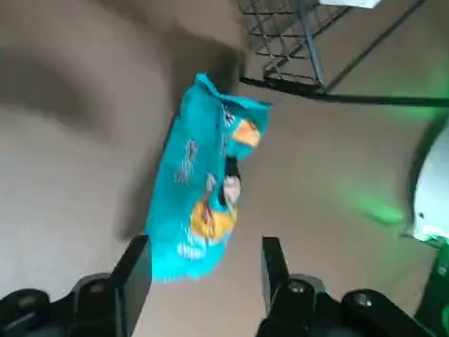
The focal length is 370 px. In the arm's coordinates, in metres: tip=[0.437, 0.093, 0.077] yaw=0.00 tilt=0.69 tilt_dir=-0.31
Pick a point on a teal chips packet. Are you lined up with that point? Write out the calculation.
Teal chips packet: pixel (203, 178)
Going straight down, the gripper lands at: (136, 188)
Offset right in the image ≈ 0.024 m
Offset up in the image ≈ 0.012 m
Image right, in the arm's axes = (cos(yaw), sin(yaw)) = (cos(0.00), sin(0.00)) = (1.000, 0.000)
Image up, in the arm's axes = (-sin(yaw), cos(yaw)) = (0.000, 1.000)
Move = offset right * image right + offset up * image up = 0.024 * (1.000, 0.000) + 0.012 * (0.000, 1.000) = (0.024, 0.012) m
Goal = tip + move = (0.437, 0.093) + (0.024, 0.012) = (0.461, 0.105) m
Distance to move = sqrt(0.024^2 + 0.012^2) = 0.027 m
Lined up (within 0.02 m)? 0.027 >= 0.02, so no
